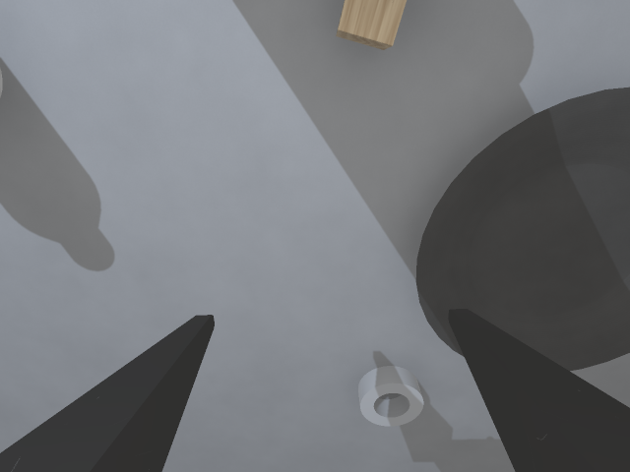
| 3D dist the plate seen at column 540, row 235 to the block seen at column 371, row 22 (cm) | 19 |
| direct distance the surface at column 348, row 469–the surface at column 153, row 152 (cm) | 38 |
| the plate seen at column 540, row 235 range from camera (cm) | 24 |
| the surface at column 425, row 48 ↔ the surface at column 459, row 15 distance (cm) | 2 |
